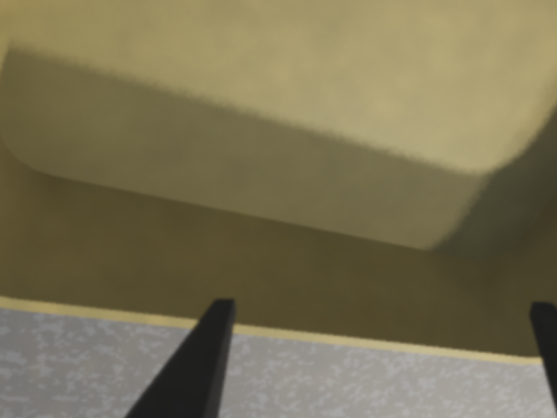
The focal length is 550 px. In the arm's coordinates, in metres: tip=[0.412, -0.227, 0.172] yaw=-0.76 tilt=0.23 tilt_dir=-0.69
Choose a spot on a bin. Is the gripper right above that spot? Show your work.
Bin: pixel (298, 67)
Where the gripper would land: (293, 65)
Error right in the picture ≈ 0.002 m
Error up in the picture ≈ -0.001 m
Picture right, in the arm's axes = (cos(yaw), sin(yaw)) = (cos(-0.76), sin(-0.76)) = (0.725, -0.689)
Picture up, in the arm's axes = (-sin(yaw), cos(yaw)) = (0.689, 0.725)
Move = error right × picture right + error up × picture up = 0.002 × (0.725, -0.689) + (-0.001) × (0.689, 0.725) = (0.001, -0.002) m
New position = tip + move = (0.412, -0.227) + (0.001, -0.002) = (0.413, -0.229) m
Distance to move = √(0.001² + (-0.002)²) = 0.002 m
Lined up (within 0.02 m)? 0.002 < 0.02, so yes
